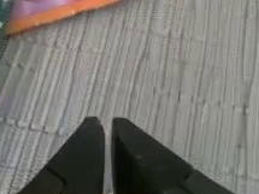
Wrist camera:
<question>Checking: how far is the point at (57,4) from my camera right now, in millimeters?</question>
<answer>132 mm.</answer>
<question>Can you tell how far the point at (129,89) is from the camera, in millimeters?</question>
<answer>123 mm.</answer>
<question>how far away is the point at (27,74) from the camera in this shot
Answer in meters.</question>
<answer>0.122 m.</answer>
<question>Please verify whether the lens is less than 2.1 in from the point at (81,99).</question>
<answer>Nope.</answer>
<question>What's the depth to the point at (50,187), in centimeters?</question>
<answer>6.8 cm.</answer>
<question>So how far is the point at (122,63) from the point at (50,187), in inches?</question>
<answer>2.6 in.</answer>
